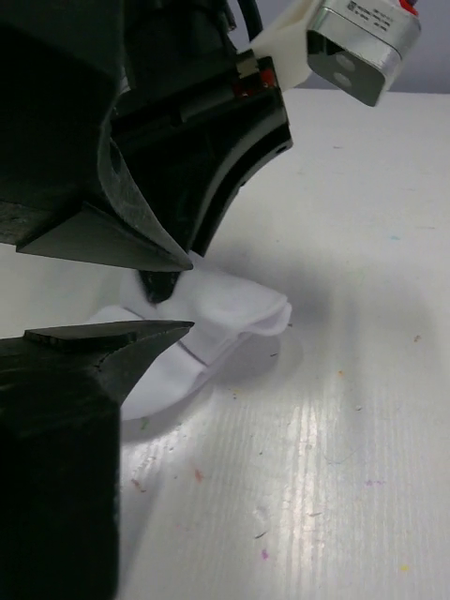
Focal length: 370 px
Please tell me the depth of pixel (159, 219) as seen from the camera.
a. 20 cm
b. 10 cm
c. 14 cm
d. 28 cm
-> a
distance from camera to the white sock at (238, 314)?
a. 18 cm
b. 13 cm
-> a
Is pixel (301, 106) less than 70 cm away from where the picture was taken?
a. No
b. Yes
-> b
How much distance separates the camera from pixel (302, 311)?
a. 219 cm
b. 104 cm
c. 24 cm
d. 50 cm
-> c
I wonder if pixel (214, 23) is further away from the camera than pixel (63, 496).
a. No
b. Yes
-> b
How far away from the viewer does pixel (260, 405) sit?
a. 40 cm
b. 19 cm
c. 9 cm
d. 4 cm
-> b
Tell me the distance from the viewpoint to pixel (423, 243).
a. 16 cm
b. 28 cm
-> b
